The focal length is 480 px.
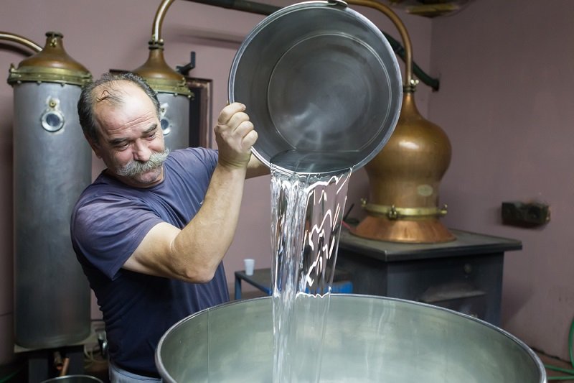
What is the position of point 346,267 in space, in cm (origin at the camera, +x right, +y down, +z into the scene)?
(25, 32, 201)

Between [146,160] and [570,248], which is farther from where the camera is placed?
[570,248]

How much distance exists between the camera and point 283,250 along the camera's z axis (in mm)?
1047

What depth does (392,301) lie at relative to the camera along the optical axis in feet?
2.94

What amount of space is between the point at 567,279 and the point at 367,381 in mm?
1794

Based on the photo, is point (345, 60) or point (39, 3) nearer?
point (345, 60)

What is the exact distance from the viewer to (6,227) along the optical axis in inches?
82.0

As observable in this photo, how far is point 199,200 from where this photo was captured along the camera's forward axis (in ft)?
4.30

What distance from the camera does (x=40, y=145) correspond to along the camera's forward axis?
1.78 m

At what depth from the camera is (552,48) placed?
2309 mm

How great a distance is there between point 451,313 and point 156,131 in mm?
756

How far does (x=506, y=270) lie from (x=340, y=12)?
2.14m

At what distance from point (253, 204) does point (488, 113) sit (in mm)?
1380

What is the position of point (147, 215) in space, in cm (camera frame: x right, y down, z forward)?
(-29, 5, 100)

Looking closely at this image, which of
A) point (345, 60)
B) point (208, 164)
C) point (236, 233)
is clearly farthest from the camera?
point (236, 233)

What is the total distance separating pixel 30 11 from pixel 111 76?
125cm

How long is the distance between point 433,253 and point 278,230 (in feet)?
3.05

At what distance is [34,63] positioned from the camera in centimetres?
175

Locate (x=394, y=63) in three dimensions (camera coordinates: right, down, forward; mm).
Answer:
(196, -232, 875)

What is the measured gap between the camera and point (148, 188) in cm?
117

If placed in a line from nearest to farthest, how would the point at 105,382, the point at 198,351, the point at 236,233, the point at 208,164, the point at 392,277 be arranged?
the point at 198,351
the point at 208,164
the point at 392,277
the point at 105,382
the point at 236,233

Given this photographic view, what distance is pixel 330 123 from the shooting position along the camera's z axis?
3.51 ft
